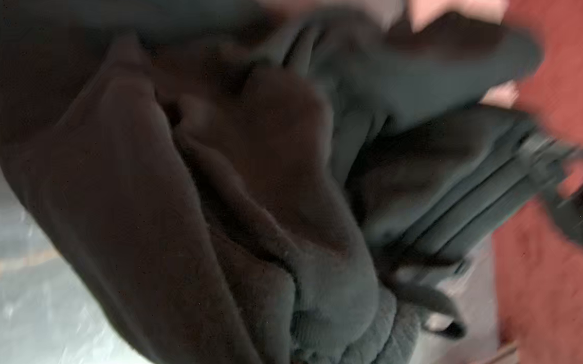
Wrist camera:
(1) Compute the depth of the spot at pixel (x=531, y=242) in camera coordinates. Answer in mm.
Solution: 693 millimetres
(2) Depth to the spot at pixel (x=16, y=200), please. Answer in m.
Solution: 0.214 metres
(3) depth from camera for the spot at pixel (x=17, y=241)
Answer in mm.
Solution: 212 millimetres
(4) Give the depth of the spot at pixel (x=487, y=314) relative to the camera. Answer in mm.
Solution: 637 millimetres
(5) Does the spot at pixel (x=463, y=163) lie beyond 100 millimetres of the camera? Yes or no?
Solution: yes
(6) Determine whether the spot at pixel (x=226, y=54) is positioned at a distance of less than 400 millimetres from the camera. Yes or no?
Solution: yes
